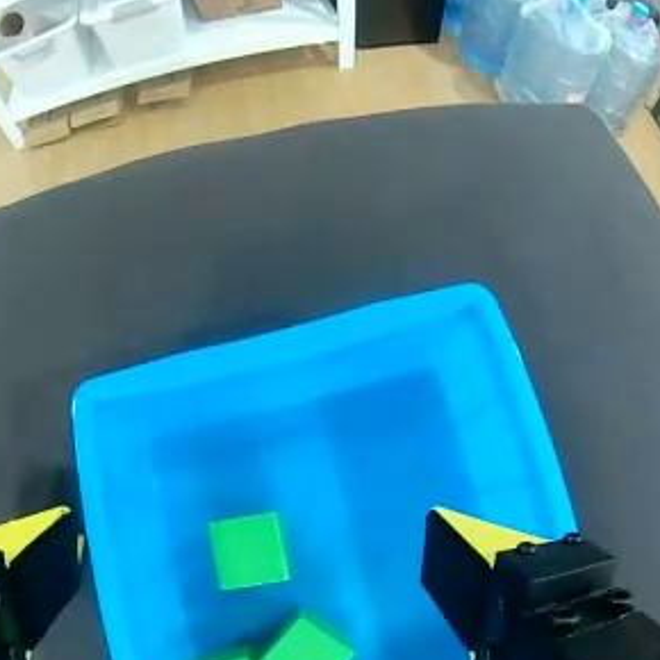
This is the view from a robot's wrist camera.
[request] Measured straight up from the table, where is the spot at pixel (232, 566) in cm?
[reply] ~4.0 cm.
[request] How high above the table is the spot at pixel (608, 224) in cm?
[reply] ~0.0 cm.
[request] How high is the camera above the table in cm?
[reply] ~23.3 cm.
